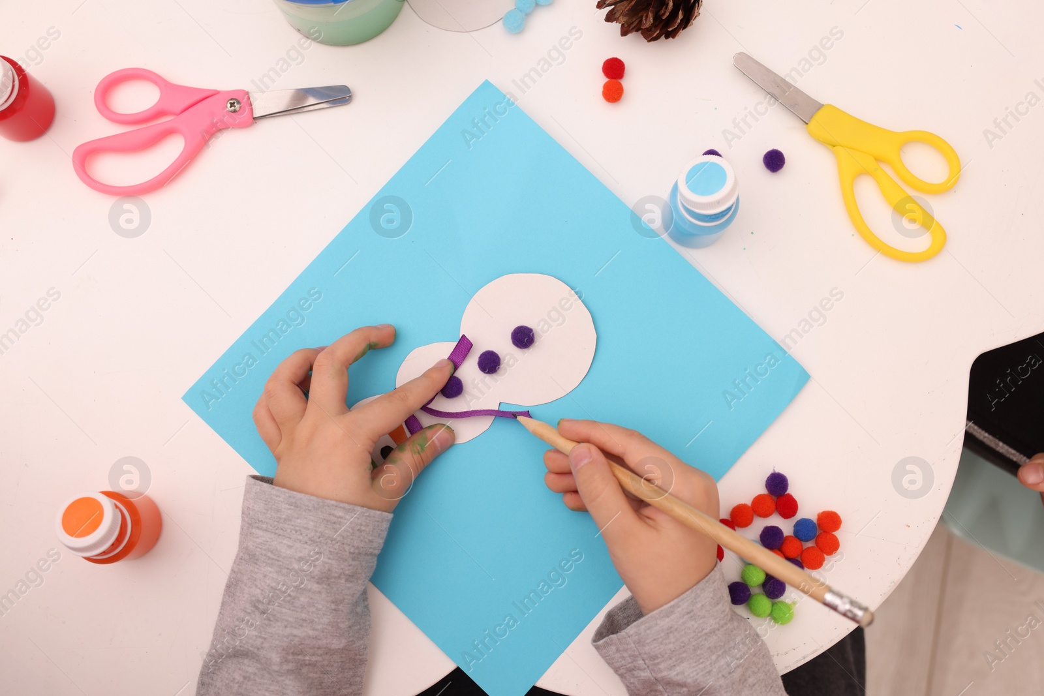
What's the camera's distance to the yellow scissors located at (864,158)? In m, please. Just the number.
0.344
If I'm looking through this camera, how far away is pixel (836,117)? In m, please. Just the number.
0.343
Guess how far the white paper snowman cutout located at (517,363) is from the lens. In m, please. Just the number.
0.337
